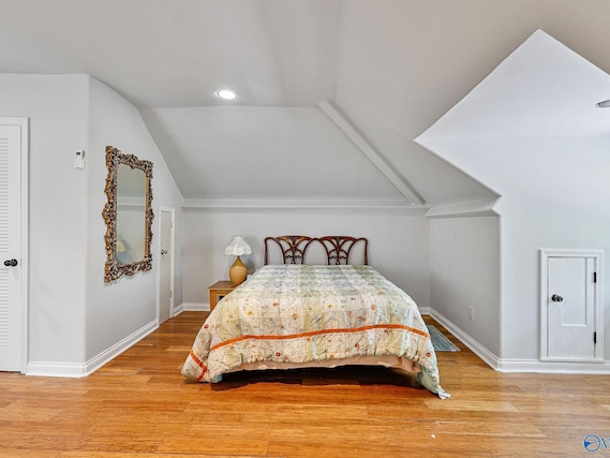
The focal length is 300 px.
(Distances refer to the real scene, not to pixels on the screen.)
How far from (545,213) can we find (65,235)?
3950 millimetres

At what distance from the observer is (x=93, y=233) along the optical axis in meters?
2.50

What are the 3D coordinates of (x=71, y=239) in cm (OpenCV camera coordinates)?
(-189, 9, 241)

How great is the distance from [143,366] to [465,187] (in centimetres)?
330

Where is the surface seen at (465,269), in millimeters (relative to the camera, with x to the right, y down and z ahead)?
(1713, 434, 3168)

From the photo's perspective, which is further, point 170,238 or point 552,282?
point 170,238

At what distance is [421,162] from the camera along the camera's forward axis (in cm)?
296

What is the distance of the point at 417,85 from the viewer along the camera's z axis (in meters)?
2.00

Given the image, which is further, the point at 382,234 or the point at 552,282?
the point at 382,234

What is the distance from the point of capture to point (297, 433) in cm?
173

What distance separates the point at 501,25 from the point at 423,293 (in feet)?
11.6

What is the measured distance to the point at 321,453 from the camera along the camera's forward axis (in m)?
1.59

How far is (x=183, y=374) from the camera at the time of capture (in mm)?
2285

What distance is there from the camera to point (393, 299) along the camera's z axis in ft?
7.50

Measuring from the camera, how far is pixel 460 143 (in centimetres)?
248

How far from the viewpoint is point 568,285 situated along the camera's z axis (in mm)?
2476

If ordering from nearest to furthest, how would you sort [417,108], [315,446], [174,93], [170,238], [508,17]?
[508,17] < [315,446] < [417,108] < [174,93] < [170,238]

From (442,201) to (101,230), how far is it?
11.7 ft

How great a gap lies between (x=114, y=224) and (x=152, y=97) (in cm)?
128

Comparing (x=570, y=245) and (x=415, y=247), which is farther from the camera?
(x=415, y=247)

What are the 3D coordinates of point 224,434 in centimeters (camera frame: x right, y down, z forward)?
(-46, 119, 172)

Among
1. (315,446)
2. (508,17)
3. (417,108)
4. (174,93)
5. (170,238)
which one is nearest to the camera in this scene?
(508,17)

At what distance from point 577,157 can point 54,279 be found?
14.1ft
